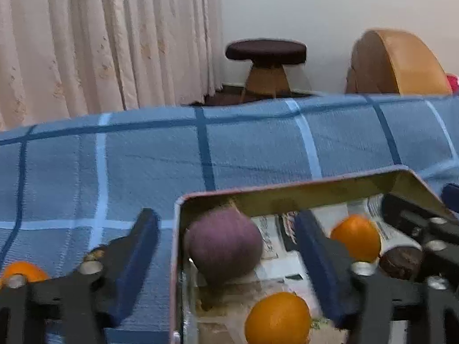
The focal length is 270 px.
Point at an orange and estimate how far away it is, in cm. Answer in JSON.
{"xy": [277, 324], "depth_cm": 11.6}
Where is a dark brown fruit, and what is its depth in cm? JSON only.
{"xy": [399, 261], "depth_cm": 14.4}
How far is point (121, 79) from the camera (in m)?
1.372
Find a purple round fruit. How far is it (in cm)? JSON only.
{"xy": [224, 248], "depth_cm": 15.4}
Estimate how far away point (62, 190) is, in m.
0.240
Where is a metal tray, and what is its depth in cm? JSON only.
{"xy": [293, 190], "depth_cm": 20.3}
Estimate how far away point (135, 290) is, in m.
0.077
